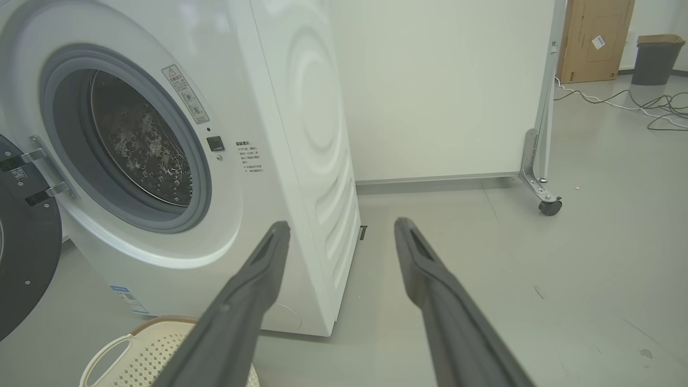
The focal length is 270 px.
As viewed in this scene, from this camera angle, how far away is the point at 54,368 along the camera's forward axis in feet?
2.015

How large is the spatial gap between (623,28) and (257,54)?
102.86 inches

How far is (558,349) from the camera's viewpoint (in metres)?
0.509

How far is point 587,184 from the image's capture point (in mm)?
983

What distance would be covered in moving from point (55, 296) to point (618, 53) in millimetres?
3363

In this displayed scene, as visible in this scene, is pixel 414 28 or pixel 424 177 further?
pixel 424 177

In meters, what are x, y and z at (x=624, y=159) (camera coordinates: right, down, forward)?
(1.188, -0.136, 1.079)

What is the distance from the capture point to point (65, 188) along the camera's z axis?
517 mm

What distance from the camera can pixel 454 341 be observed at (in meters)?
0.065

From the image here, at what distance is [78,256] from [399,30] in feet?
4.979

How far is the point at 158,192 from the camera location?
1.953ft

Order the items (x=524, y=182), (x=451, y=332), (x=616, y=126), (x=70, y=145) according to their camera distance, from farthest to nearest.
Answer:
(x=616, y=126) → (x=524, y=182) → (x=70, y=145) → (x=451, y=332)

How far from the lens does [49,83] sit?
15.74 inches

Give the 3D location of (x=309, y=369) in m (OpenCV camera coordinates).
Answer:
(-0.072, 0.372, 0.549)

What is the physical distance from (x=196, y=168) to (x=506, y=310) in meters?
0.708

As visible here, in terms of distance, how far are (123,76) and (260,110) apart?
215 mm

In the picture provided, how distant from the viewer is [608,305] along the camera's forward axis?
0.568 metres

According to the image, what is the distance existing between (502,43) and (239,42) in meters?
0.856

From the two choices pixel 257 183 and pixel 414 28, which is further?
pixel 414 28

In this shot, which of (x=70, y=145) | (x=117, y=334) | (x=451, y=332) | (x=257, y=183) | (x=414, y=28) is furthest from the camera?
(x=414, y=28)

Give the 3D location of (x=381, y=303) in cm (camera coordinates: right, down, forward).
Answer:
(9.4, 28.1, 66.9)

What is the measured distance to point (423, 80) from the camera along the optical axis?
2.954 feet

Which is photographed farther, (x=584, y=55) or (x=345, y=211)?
(x=584, y=55)
